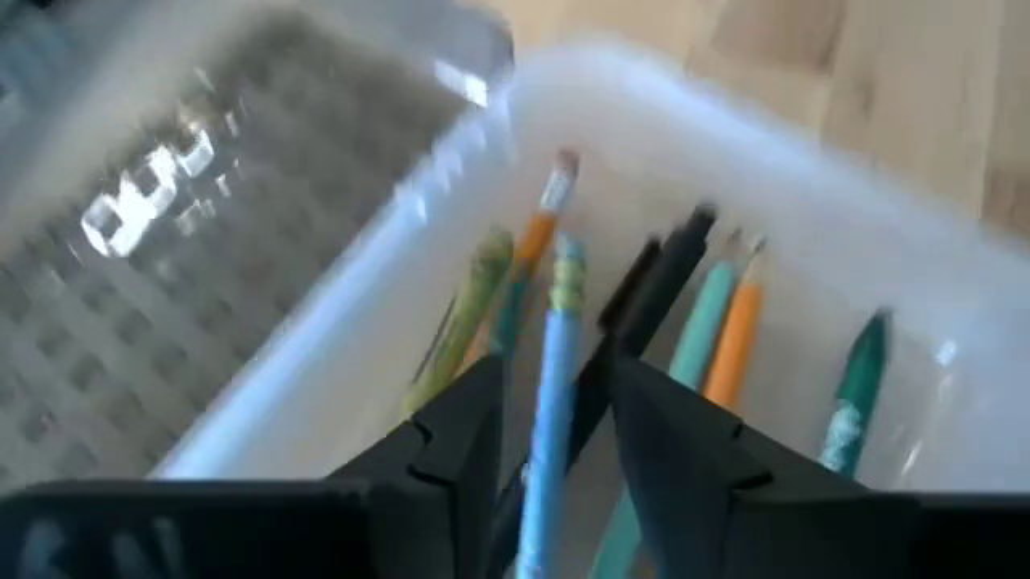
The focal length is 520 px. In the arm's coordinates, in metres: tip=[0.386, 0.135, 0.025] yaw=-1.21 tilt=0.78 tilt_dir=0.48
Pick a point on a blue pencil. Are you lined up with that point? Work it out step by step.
Blue pencil: at (549, 401)
Going straight down, the gripper lands at: (567, 390)
Gap right in the image ≈ -0.004 m
Gap up in the image ≈ -0.003 m
Image right, in the arm's axes = (cos(yaw), sin(yaw)) = (cos(-1.21), sin(-1.21)) = (0.353, -0.936)
Image up, in the arm's axes = (-sin(yaw), cos(yaw)) = (0.936, 0.353)
Move = gap right * image right + gap up * image up = -0.004 * (0.353, -0.936) + (-0.003) * (0.936, 0.353) = (-0.004, 0.003) m
Goal = tip + move = (0.386, 0.135) + (-0.004, 0.003) = (0.382, 0.138) m
Length of the move = sqrt((-0.004)^2 + 0.003^2) = 0.005 m
Lined up (within 0.02 m)? 0.005 < 0.02, so yes
